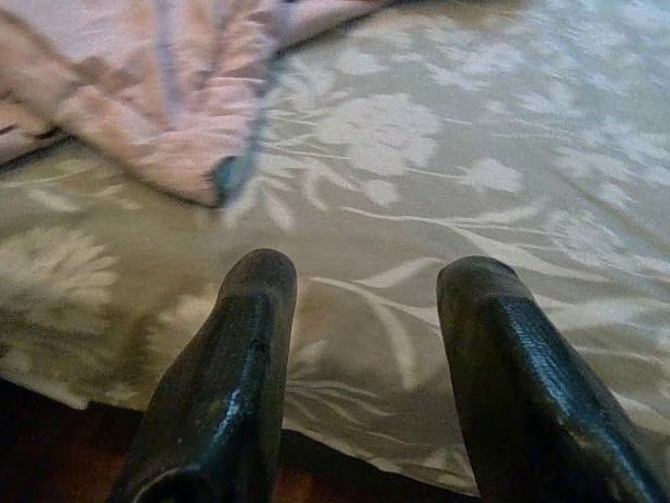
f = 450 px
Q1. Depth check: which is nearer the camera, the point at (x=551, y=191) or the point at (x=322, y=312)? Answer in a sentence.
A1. Of the point at (x=322, y=312) and the point at (x=551, y=191), the one nearer the lens is the point at (x=322, y=312).

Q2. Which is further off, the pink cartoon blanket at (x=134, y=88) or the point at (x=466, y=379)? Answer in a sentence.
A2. Measured from the camera, the farther of the pink cartoon blanket at (x=134, y=88) and the point at (x=466, y=379) is the pink cartoon blanket at (x=134, y=88).

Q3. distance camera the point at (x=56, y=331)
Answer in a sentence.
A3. Judging by eye, the point at (x=56, y=331) is 285 mm from the camera.

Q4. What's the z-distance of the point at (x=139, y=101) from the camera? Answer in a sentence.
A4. The distance between the lens and the point at (x=139, y=101) is 280 mm.

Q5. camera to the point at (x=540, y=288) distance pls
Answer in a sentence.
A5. The range from the camera to the point at (x=540, y=288) is 256 mm.

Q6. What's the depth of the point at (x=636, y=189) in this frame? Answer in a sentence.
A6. The z-distance from the camera to the point at (x=636, y=189) is 306 mm.

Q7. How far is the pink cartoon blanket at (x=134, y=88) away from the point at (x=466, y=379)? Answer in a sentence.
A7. Taking depth into account, the pink cartoon blanket at (x=134, y=88) and the point at (x=466, y=379) are 284 mm apart.

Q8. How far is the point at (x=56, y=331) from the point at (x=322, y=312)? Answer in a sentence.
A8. From the point at (x=56, y=331) to the point at (x=322, y=312) it is 179 mm.

